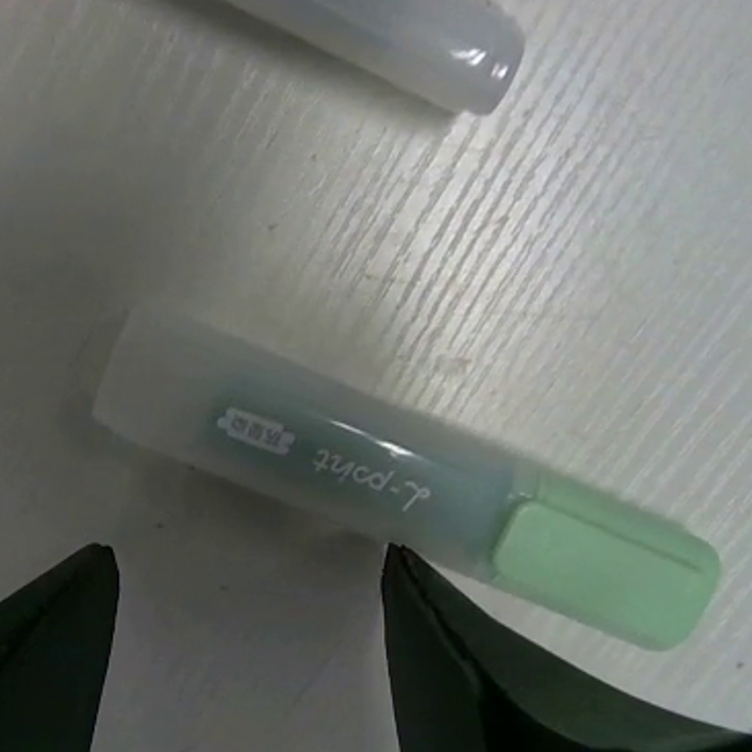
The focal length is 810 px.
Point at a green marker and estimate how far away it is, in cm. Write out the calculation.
Location: (192, 391)
Opposite edges: (113, 360), (709, 601)
Size in pixels = √((709 − 113)² + (601 − 360)²) = 643 px
Real size ≈ 11.7 cm
Distance from the camera = focal length × real size / size in pixels = 810 × 11.7 / 643 = 14.7 cm
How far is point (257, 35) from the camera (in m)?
0.13
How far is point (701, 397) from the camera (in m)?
0.15
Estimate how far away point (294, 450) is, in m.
0.14
